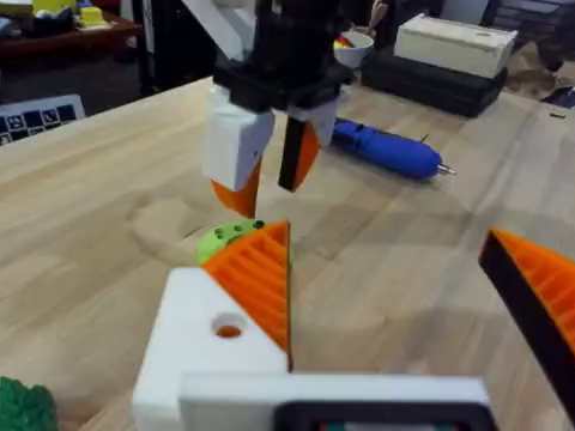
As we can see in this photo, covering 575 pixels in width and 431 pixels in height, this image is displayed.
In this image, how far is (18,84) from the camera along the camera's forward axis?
311.0 cm

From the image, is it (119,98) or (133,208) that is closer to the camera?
(133,208)

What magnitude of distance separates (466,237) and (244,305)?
393 mm

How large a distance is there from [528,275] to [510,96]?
2.744ft

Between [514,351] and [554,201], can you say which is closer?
[514,351]

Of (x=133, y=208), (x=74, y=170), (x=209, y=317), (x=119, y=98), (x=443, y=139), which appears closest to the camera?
(x=209, y=317)

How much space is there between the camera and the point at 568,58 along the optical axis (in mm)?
1244

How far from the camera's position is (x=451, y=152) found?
0.65m

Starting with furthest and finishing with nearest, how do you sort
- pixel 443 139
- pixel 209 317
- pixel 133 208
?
pixel 443 139 > pixel 133 208 > pixel 209 317

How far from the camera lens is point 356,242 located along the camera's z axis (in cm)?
45.9

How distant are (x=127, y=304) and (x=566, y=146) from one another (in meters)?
0.69

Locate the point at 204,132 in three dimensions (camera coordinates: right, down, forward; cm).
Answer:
(-12.3, -12.3, 64.5)

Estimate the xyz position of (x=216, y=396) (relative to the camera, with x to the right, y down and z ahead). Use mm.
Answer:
(-16, 42, 100)

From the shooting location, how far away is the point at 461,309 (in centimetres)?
39.3

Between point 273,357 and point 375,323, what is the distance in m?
0.26

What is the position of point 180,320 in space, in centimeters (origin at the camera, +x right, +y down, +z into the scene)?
(-3.3, 3.2, 13.4)

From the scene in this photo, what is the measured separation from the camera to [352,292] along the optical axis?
1.310 feet

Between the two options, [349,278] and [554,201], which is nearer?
[349,278]

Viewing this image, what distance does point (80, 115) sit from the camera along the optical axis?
1503mm

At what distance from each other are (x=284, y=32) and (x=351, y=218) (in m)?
0.25

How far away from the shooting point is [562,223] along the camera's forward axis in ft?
1.70

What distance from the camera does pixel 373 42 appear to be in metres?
0.88

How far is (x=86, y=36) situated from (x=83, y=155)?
1.05 meters
